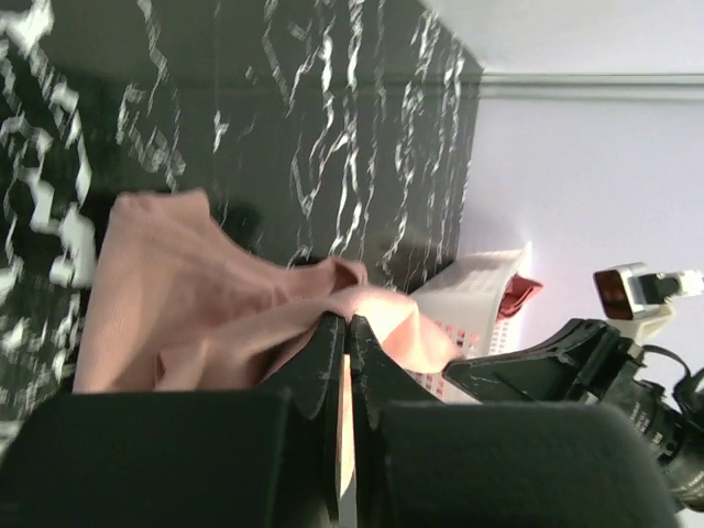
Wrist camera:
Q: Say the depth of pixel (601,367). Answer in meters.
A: Pixel (601,367) sits about 0.311 m away.
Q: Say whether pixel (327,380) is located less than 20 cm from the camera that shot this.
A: Yes
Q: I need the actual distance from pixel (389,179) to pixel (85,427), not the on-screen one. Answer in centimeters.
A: It comes to 37.4 cm.
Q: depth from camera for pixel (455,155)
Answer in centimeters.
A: Roughly 56.6 cm.
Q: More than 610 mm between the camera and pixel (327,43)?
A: No
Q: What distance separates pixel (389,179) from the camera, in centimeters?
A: Approximately 39.1 cm.
